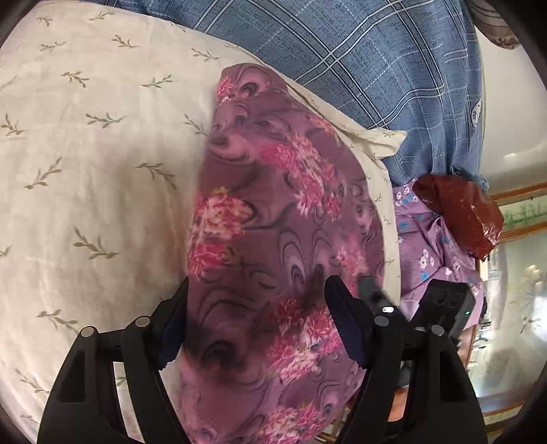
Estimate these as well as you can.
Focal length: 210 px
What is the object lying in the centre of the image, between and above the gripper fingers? It is a piece of purple fabric with a pink floral pattern.
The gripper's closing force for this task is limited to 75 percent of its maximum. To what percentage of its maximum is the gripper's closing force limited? 75 percent
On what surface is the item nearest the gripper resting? It is resting on a cream sheet printed with small leafy sprigs.
For the log: distance between the lilac flowered garment at (430, 246) and the surface at (378, 109)? 33 centimetres
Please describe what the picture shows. The picture shows a black gripper over a floral cloth on a leaf-print sheet, with a blue plaid fabric and other items beyond it.
